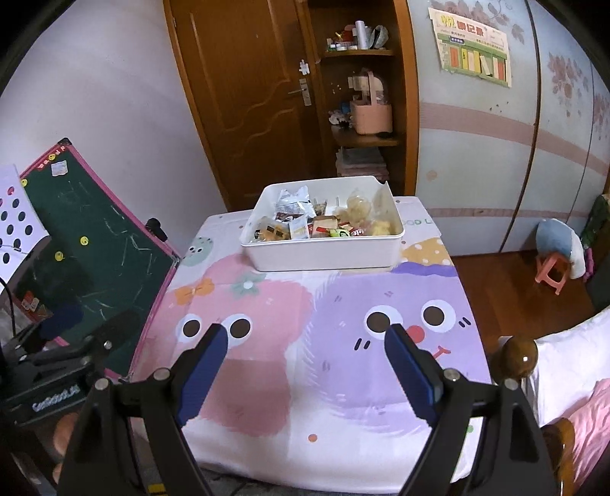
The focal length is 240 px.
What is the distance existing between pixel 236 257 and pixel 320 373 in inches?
13.61

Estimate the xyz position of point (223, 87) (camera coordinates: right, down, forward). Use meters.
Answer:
(-0.546, -1.168, 1.158)

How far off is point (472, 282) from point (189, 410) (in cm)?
149.1

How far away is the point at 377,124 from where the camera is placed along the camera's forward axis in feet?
2.996

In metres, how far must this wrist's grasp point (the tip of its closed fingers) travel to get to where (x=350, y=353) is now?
0.247

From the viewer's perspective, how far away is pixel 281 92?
120.0 cm

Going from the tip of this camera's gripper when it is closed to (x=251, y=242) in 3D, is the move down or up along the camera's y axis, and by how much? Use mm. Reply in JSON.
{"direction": "up", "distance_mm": 78}

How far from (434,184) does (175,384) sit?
117.7cm

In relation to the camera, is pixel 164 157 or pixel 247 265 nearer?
pixel 247 265

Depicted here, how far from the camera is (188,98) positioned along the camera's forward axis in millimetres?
1173

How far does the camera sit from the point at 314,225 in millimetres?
518

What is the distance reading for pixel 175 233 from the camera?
1220mm

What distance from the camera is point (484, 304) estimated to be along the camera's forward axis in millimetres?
1016

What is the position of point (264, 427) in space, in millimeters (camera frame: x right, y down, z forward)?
(-60, 240, 277)

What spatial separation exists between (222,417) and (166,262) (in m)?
0.654

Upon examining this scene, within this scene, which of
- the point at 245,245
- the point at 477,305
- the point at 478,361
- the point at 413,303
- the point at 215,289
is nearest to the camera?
the point at 478,361

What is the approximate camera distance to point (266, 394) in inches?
12.38

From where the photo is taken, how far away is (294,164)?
1.581 m

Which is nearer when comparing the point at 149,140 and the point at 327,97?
the point at 149,140

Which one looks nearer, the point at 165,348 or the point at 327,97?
the point at 165,348

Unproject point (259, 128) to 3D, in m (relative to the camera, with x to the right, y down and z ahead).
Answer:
(-0.314, -0.922, 1.388)

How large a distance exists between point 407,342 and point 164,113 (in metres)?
1.569

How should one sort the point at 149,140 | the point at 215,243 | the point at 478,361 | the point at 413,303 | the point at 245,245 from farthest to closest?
the point at 149,140 → the point at 215,243 → the point at 245,245 → the point at 413,303 → the point at 478,361

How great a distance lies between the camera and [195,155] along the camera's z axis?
4.517 ft

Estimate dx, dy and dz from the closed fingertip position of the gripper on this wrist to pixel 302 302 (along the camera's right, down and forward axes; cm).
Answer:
(-0.8, 3.6, 29.9)

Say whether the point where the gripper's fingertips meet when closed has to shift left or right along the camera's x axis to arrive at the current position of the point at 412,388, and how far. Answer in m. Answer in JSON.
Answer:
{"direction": "right", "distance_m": 0.043}

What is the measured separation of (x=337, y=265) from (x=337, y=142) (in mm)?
769
